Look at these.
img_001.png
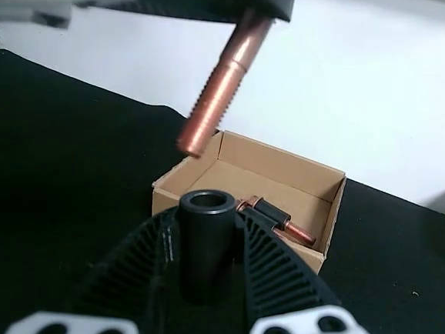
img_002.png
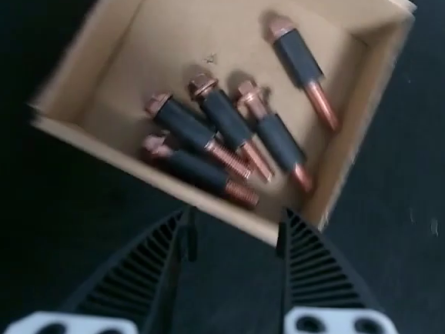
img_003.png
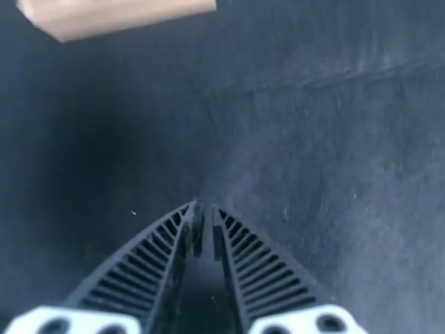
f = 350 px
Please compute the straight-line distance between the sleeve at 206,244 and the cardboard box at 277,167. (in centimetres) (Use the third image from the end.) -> 29.1 cm
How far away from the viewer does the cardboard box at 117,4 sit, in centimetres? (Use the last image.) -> 28.0 cm
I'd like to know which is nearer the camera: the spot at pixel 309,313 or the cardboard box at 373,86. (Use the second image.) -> The spot at pixel 309,313
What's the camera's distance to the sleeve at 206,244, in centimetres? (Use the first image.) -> 11.8 cm
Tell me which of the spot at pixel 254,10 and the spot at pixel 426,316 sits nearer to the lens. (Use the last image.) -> The spot at pixel 426,316
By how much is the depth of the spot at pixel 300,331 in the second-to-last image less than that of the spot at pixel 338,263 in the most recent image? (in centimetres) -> 19.9 cm
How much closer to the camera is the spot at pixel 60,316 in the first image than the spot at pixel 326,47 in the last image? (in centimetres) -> 21.6 cm
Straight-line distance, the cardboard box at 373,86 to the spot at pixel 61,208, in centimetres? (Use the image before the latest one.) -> 20.2 cm
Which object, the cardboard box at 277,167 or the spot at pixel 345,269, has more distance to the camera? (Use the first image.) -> The cardboard box at 277,167
